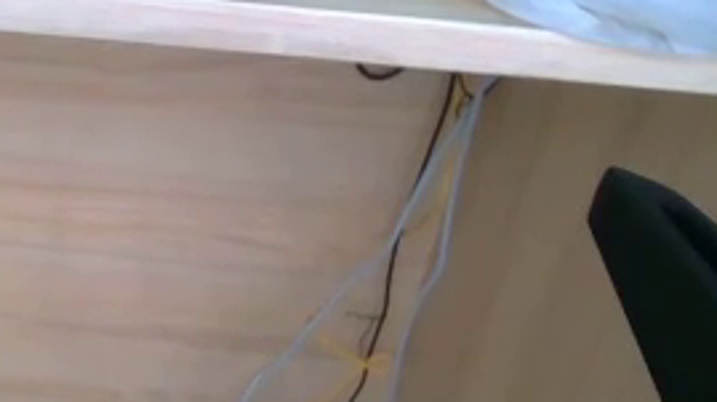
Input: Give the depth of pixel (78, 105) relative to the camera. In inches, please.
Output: 30.1
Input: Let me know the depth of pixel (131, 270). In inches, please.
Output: 34.6
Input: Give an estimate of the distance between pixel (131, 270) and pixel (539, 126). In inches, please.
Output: 17.1
